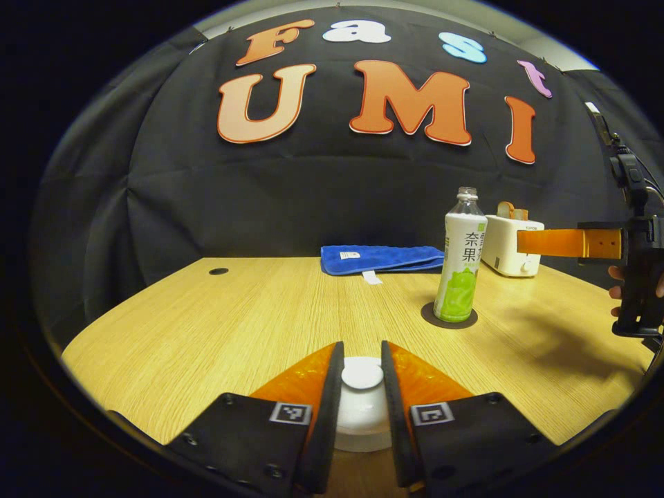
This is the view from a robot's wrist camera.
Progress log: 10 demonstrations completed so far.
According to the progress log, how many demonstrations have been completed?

The log states that 10 demonstrations have been completed.

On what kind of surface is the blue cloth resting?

A light wooden tabletop

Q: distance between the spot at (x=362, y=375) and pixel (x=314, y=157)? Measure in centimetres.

59.6 cm.

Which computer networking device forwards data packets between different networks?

A router

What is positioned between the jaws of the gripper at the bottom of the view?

A white, rounded object with a smaller round top is between the jaws.

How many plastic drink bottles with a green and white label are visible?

One bottle

